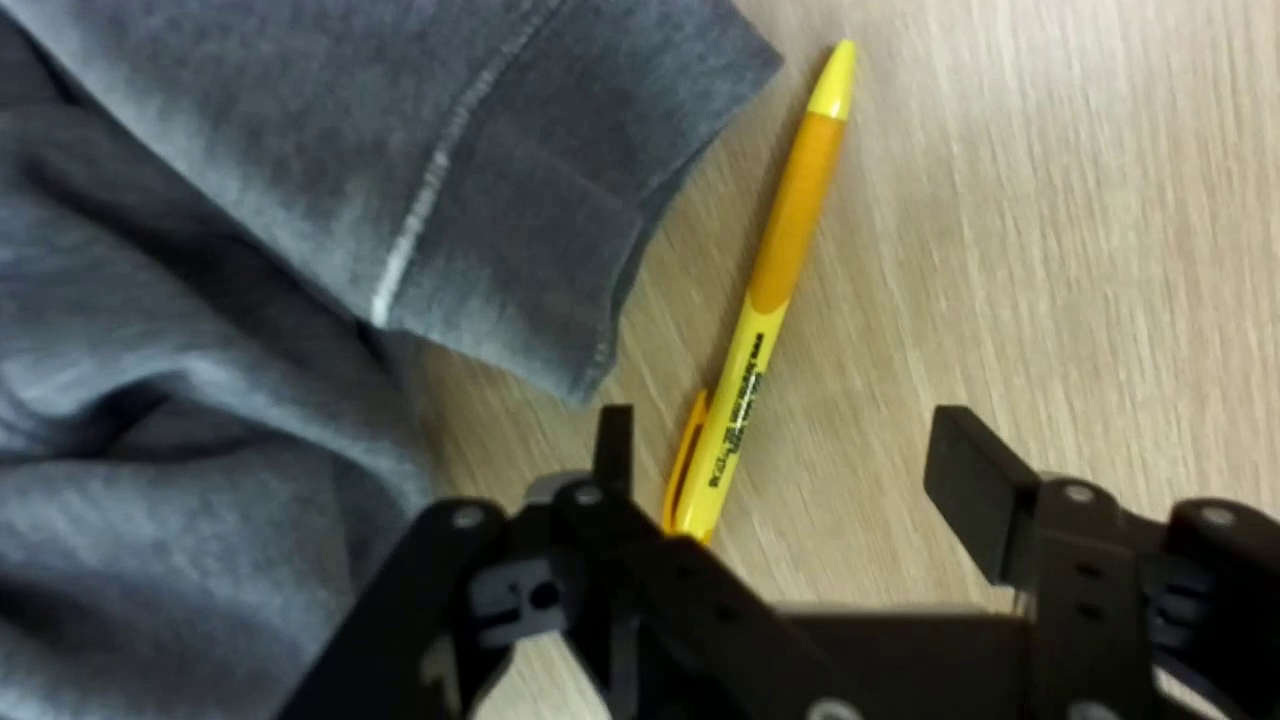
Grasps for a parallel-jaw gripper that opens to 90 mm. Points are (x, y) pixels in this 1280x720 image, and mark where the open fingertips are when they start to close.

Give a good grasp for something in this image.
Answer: [[697, 280], [826, 317]]

